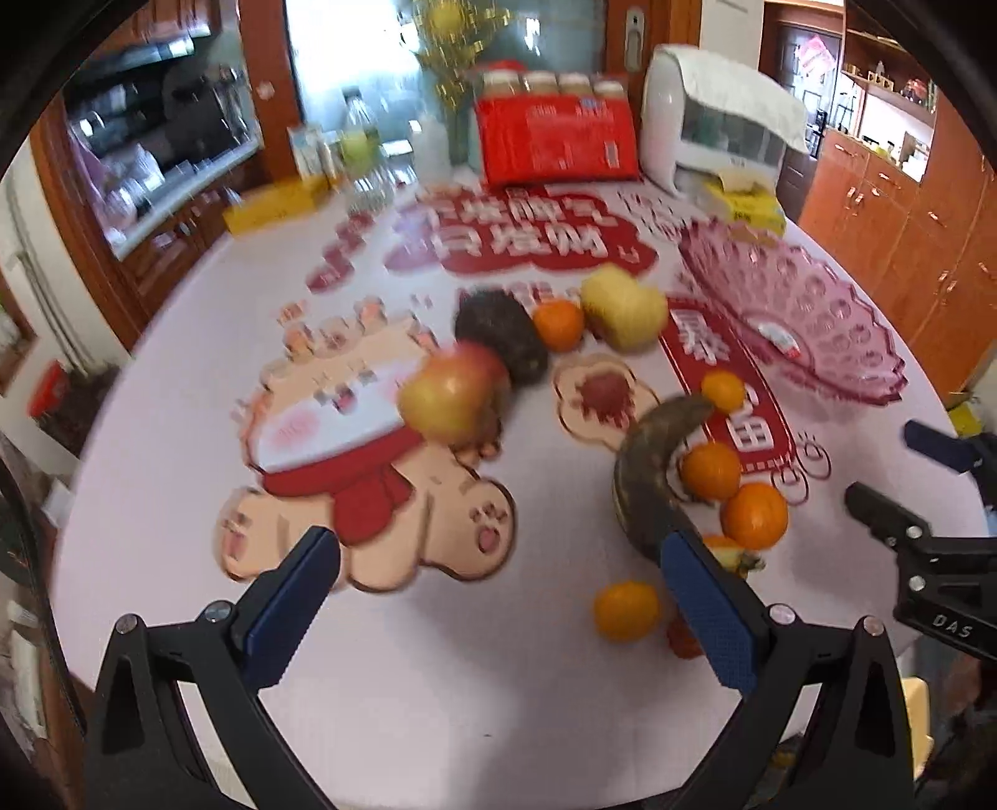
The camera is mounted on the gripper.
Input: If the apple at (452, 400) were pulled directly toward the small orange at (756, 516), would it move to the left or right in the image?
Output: Right
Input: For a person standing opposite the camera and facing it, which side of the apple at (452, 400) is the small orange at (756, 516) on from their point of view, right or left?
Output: Left
